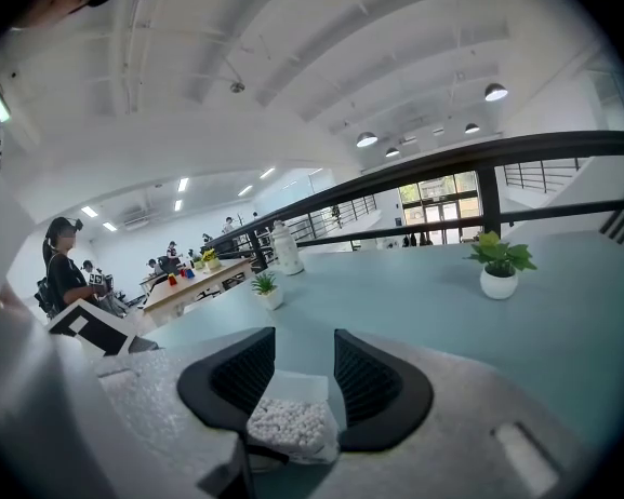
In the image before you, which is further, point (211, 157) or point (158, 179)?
point (211, 157)

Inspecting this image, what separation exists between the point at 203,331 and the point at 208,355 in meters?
0.413

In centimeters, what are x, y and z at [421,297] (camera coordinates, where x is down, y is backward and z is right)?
(8.4, -25.5, 19.3)

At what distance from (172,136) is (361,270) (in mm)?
3621

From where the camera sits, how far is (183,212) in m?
5.112

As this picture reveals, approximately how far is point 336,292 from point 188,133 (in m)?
3.662

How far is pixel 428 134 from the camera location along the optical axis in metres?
4.217

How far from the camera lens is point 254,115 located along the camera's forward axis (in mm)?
2995

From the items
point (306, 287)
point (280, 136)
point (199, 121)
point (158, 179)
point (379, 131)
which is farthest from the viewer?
point (379, 131)

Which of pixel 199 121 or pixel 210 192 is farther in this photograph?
pixel 210 192

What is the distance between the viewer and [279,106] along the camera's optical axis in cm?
321.1

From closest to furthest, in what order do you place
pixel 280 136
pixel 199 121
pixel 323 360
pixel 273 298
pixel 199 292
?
pixel 323 360 → pixel 273 298 → pixel 199 292 → pixel 199 121 → pixel 280 136

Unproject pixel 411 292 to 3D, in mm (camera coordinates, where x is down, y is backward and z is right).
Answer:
(80, -279, 188)

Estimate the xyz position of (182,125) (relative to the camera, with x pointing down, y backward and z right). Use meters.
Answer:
(-2.267, -2.025, -2.324)

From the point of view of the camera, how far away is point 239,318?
14.82 inches

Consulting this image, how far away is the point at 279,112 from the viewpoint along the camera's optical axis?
11.226ft

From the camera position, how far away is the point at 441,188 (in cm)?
483.0

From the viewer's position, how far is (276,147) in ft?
11.515

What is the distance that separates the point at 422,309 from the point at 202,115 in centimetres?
405.8

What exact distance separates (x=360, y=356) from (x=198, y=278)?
1.328m

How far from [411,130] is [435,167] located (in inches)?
243.02

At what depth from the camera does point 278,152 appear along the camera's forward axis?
11.710 ft

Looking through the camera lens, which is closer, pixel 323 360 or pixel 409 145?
pixel 323 360
